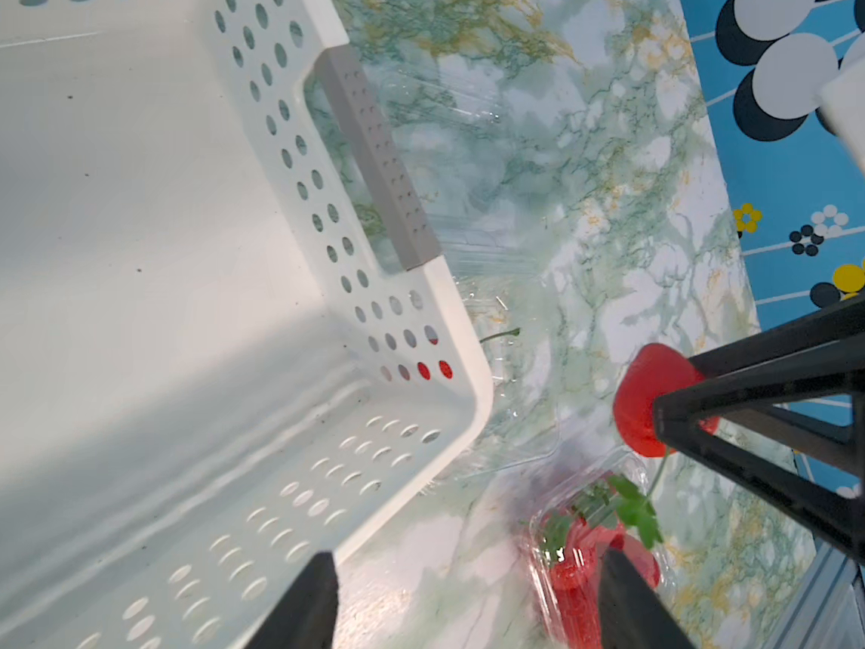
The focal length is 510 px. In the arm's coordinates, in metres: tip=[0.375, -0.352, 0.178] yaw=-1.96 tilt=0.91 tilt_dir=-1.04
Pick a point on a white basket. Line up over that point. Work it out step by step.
White basket: at (65, 329)
Where the gripper would land: (230, 483)
Gap right in the picture: about -0.064 m
Gap up in the picture: about 0.057 m
Picture right, in the arm's axes = (cos(yaw), sin(yaw)) = (cos(-1.96), sin(-1.96)) = (-0.379, -0.925)
Picture up, in the arm's axes = (-sin(yaw), cos(yaw)) = (0.925, -0.379)
Move = gap right * picture right + gap up * picture up = -0.064 * (-0.379, -0.925) + 0.057 * (0.925, -0.379) = (0.077, 0.038) m
New position = tip + move = (0.375, -0.352) + (0.077, 0.038) = (0.452, -0.314) m
Length of the move = sqrt(0.077^2 + 0.038^2) = 0.086 m
Lined up already (within 0.02 m)? 0.086 >= 0.02, so no
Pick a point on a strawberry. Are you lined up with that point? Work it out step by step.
Strawberry: at (663, 372)
Where the gripper would land: (230, 483)
Gap right in the picture: about 0.124 m
Gap up in the picture: about 0.042 m
Picture right, in the arm's axes = (cos(yaw), sin(yaw)) = (cos(-1.96), sin(-1.96)) = (-0.379, -0.925)
Picture up, in the arm's axes = (-sin(yaw), cos(yaw)) = (0.925, -0.379)
Move = gap right * picture right + gap up * picture up = 0.124 * (-0.379, -0.925) + 0.042 * (0.925, -0.379) = (-0.008, -0.131) m
New position = tip + move = (0.375, -0.352) + (-0.008, -0.131) = (0.367, -0.483) m
Length of the move = sqrt((-0.008)^2 + (-0.131)^2) = 0.131 m
Lined up (within 0.02 m)? 0.131 >= 0.02, so no
